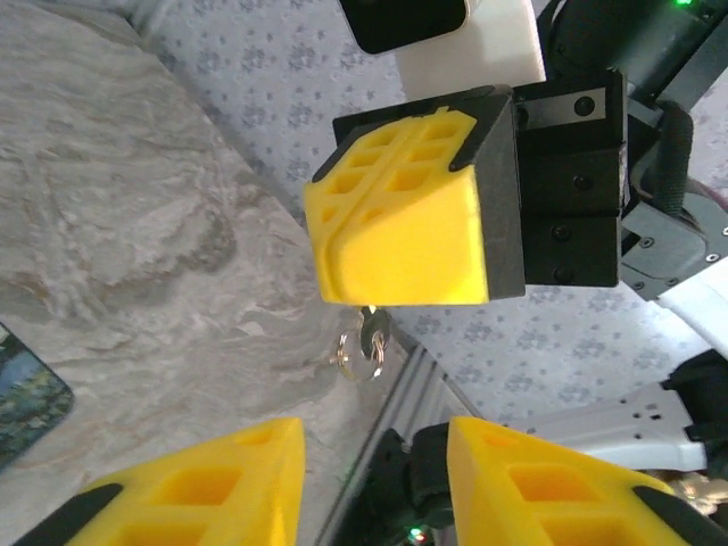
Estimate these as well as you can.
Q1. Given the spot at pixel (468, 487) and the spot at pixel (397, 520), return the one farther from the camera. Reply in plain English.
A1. My answer is the spot at pixel (397, 520).

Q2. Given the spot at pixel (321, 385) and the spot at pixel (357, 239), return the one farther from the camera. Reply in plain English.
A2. My answer is the spot at pixel (321, 385).

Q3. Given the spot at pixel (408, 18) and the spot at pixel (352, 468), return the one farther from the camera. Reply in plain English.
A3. My answer is the spot at pixel (352, 468).

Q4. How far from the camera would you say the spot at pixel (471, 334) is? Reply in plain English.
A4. Approximately 73.2 centimetres.

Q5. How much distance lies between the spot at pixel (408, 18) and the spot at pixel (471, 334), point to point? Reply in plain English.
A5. They're about 65.5 centimetres apart.

